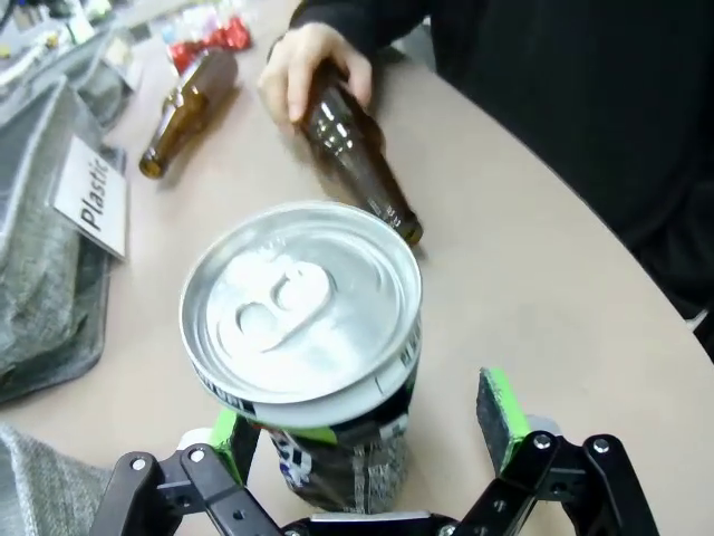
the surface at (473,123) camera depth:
33.5 cm
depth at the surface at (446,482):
17.3 cm
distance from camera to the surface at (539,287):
23.0 cm
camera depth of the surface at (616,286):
22.3 cm
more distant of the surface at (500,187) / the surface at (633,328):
the surface at (500,187)
